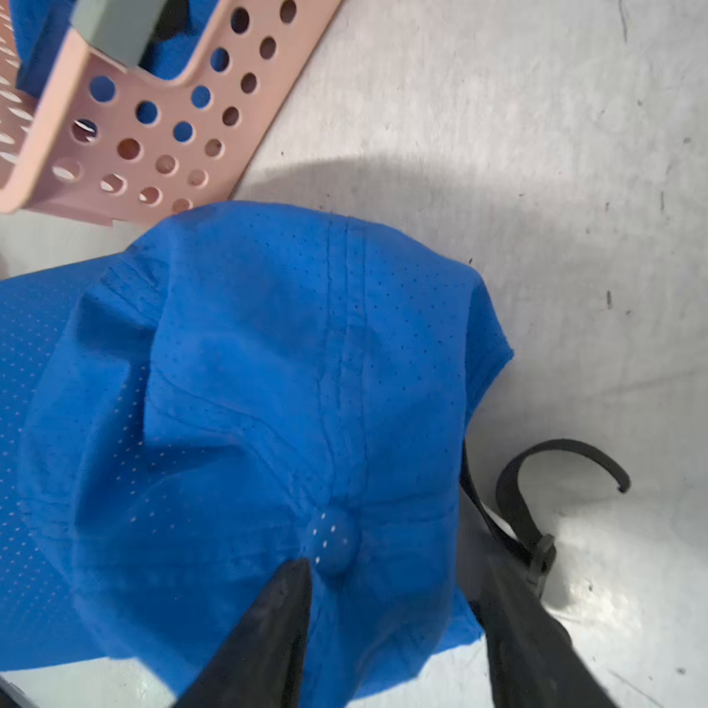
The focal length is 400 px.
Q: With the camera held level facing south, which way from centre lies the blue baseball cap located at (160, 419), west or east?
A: east
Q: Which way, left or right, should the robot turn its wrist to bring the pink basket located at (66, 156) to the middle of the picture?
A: left
